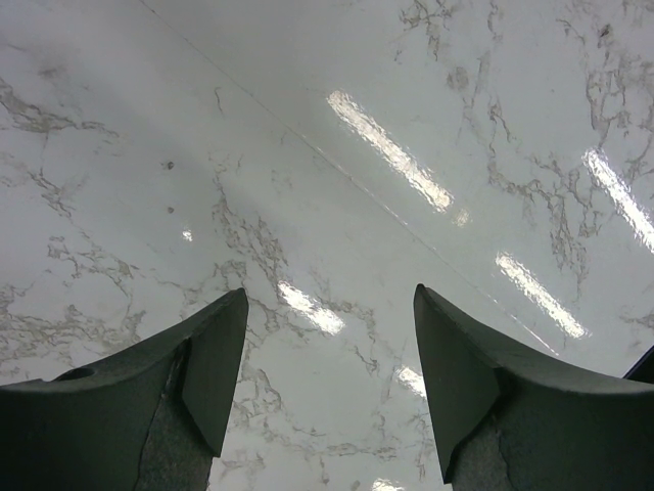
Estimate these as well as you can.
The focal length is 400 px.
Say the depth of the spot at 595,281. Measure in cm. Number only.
29
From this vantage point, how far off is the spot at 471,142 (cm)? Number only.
23
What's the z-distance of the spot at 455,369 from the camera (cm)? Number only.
10
